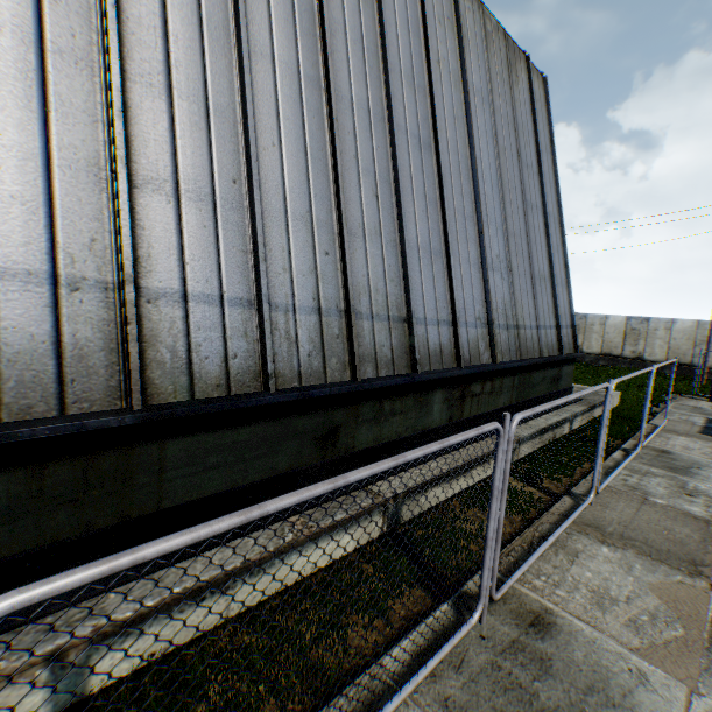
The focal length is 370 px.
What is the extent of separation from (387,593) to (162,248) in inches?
179

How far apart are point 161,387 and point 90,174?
7.02 feet

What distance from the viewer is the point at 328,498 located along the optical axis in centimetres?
507

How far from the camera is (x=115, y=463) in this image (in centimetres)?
361

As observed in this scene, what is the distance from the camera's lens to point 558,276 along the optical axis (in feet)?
39.5

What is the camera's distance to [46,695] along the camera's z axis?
2.80 meters

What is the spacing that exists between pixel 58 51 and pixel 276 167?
7.54 feet

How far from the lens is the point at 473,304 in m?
8.20

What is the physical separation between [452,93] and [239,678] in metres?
10.6

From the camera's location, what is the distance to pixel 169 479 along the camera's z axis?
397 centimetres

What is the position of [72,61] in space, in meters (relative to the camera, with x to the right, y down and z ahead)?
(-2.68, -2.80, 3.54)

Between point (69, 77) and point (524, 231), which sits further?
point (524, 231)

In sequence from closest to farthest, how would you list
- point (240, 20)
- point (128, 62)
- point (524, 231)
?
1. point (128, 62)
2. point (240, 20)
3. point (524, 231)

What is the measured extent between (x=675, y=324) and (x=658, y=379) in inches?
236

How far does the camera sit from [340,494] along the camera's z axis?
5195 millimetres

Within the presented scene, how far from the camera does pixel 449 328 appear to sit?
24.5 feet

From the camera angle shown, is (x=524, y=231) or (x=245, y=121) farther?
(x=524, y=231)

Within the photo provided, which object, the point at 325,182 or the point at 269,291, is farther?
the point at 325,182

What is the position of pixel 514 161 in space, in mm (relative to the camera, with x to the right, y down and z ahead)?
(4499, -5529, 10408)

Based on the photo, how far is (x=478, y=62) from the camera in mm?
9393

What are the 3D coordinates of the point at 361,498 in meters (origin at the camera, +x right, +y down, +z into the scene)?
(0.09, 1.97, 5.21)

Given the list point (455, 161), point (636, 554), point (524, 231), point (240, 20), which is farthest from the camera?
point (524, 231)

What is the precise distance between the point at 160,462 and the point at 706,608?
6268mm
